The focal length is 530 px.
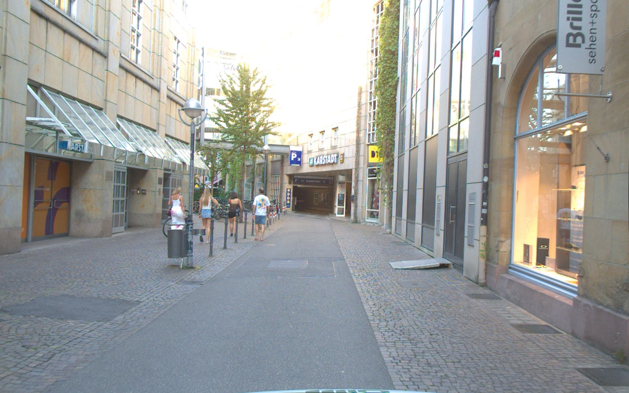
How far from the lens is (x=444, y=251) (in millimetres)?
12715

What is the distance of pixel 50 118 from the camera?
45.0 feet

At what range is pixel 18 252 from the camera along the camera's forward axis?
1204 cm

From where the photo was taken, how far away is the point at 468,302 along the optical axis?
790 centimetres

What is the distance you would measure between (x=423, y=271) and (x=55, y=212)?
11080 mm

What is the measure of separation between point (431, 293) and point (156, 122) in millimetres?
16139

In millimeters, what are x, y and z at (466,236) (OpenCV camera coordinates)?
(2915, 809, 10476)

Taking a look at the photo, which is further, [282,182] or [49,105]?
[282,182]

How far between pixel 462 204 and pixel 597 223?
18.3 feet

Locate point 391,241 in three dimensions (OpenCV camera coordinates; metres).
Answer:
(2.49, 1.58, 18.25)

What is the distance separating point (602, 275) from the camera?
572 cm

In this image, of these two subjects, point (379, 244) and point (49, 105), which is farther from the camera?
point (379, 244)

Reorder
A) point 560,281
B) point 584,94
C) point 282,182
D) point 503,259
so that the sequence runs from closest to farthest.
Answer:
1. point 584,94
2. point 560,281
3. point 503,259
4. point 282,182

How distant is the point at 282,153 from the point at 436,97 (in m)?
31.8

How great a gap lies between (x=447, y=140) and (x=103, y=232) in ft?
35.7

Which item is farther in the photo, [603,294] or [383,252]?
[383,252]

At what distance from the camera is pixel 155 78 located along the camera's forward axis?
21.4 metres

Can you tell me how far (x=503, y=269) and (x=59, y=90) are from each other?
11668 mm

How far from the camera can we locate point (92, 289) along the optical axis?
8442 mm

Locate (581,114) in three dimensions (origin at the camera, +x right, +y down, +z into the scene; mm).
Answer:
(3331, -958, 6743)

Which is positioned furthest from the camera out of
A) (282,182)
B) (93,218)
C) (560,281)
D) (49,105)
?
(282,182)

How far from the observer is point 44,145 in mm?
13457

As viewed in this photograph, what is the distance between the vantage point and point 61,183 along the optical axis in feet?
52.8
